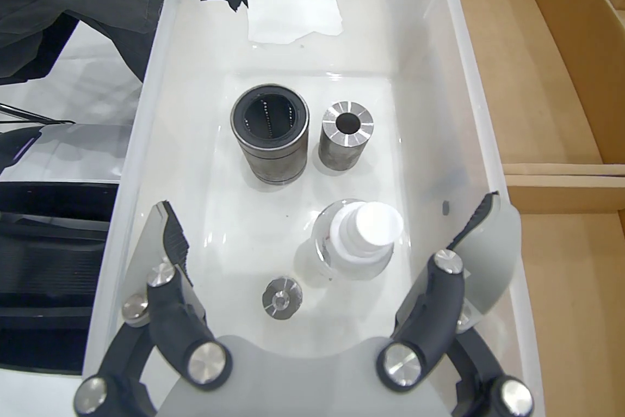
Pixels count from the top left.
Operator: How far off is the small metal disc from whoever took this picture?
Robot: Approx. 15.5 centimeters
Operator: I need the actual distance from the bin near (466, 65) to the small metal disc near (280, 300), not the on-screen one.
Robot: Approx. 18.2 centimeters
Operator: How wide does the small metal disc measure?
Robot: Approx. 2.4 centimeters
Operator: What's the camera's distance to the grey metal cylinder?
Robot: Approx. 20.3 centimeters
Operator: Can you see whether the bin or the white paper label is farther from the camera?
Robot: The white paper label
